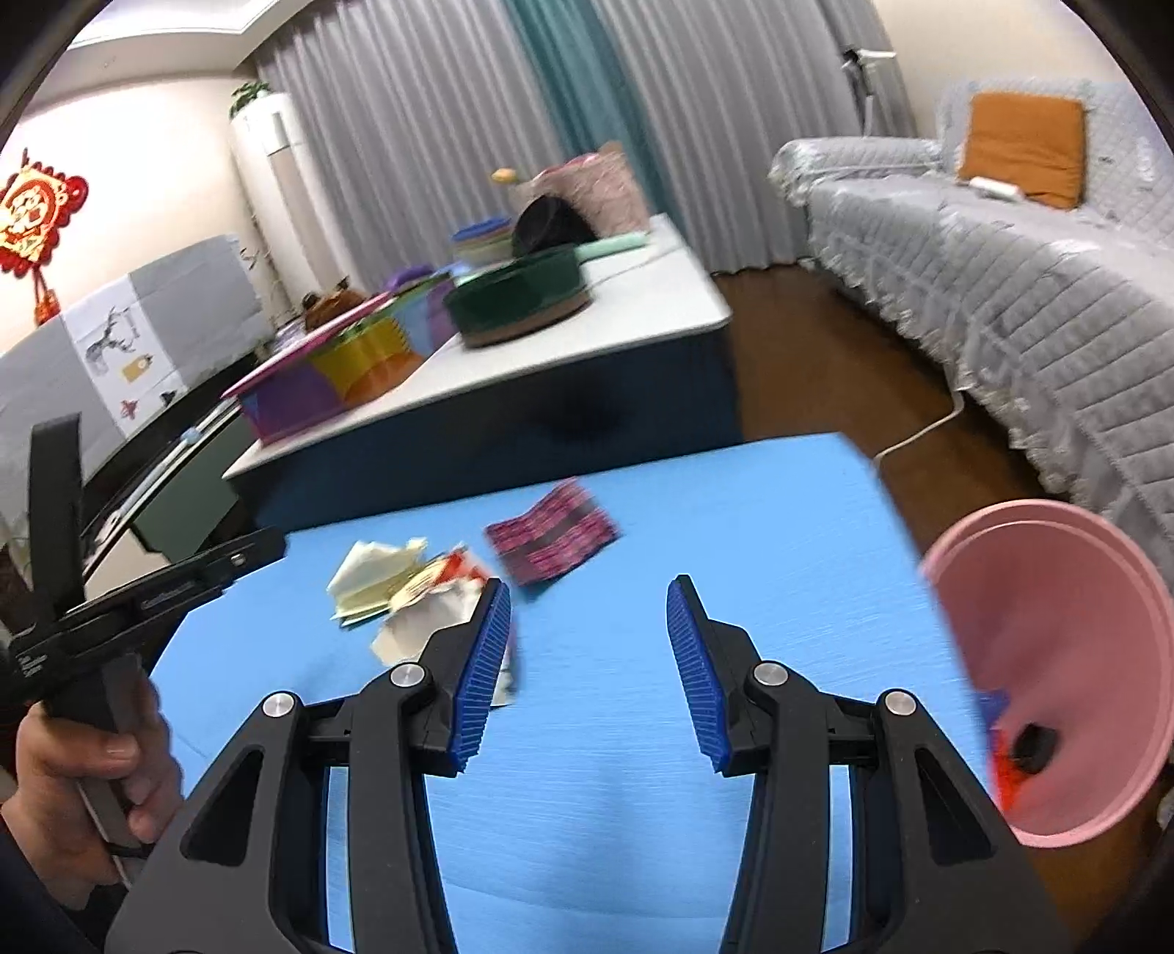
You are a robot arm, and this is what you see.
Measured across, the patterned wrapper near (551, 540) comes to 5 cm.
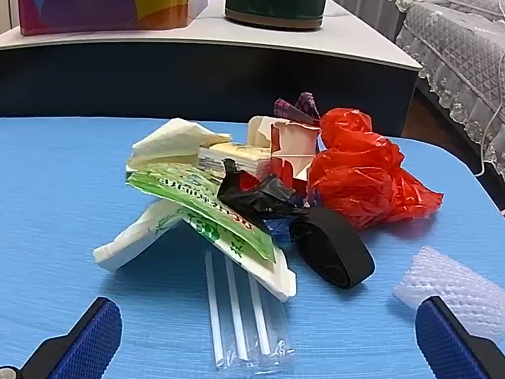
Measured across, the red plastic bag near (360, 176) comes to 7 cm.
